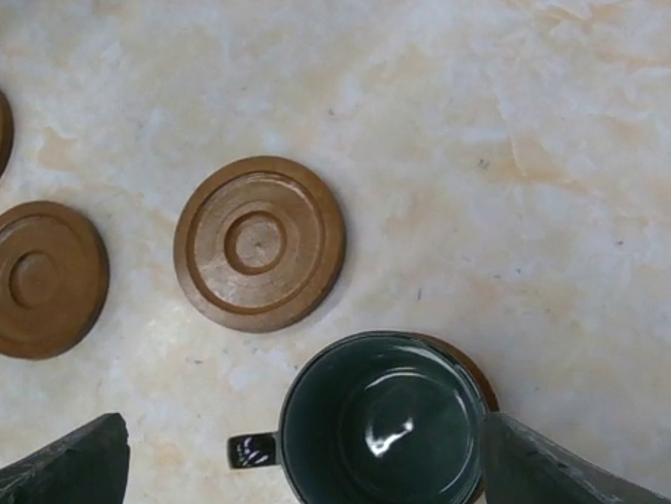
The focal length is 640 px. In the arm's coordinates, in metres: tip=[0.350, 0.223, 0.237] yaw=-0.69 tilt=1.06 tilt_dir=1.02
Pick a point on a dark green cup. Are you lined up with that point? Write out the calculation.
Dark green cup: at (390, 397)
Spot straight below the gripper: (399, 441)
Offset right in the picture ≈ -0.003 m
Offset up in the picture ≈ 0.023 m
Picture right, in the arm's axes = (cos(yaw), sin(yaw)) = (cos(-0.69), sin(-0.69)) = (0.771, -0.637)
Picture up, in the arm's axes = (-sin(yaw), cos(yaw)) = (0.637, 0.771)
Move = offset right · picture right + offset up · picture up = -0.003 · (0.771, -0.637) + 0.023 · (0.637, 0.771) = (0.012, 0.020) m
Target = tip + move = (0.350, 0.223) + (0.012, 0.020) = (0.362, 0.243) m
Distance to move = √(0.012² + 0.020²) = 0.023 m
Lined up (within 0.02 m)? 0.023 ≥ 0.02, so no
